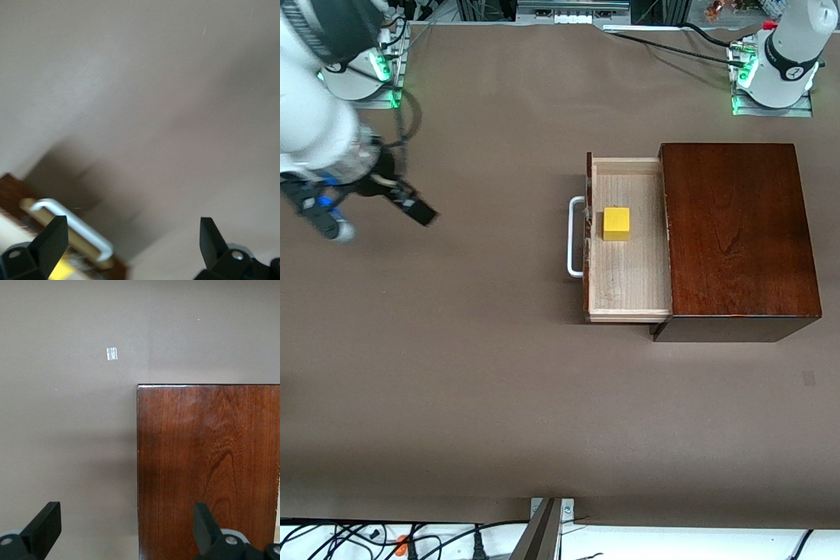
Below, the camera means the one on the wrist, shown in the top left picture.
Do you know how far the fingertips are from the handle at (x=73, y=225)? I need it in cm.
Approximately 28.7 cm.
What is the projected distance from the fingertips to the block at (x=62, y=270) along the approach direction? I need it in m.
0.240 m in the pointing direction.
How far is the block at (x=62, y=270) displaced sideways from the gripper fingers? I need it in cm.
Roughly 15.6 cm left for the block at (x=62, y=270).
